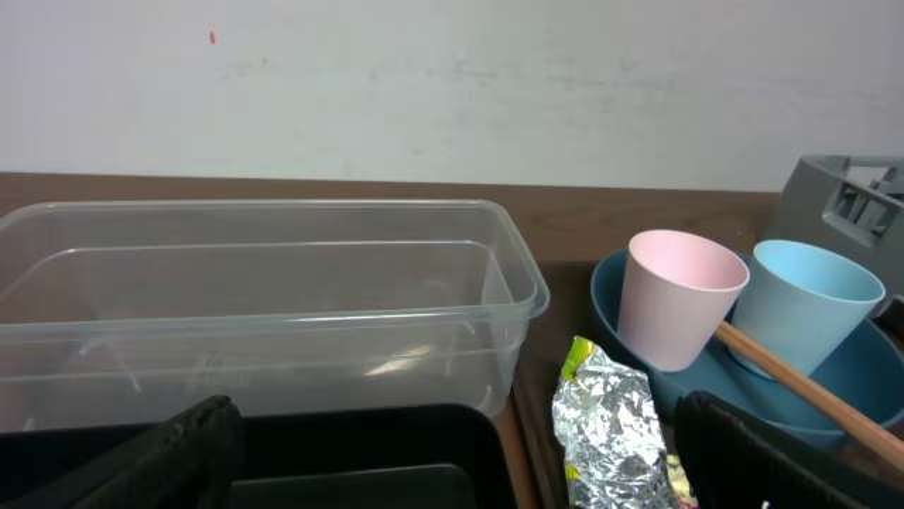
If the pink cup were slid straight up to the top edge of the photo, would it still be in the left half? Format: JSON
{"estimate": "no"}
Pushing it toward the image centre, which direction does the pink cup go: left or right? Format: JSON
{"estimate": "left"}
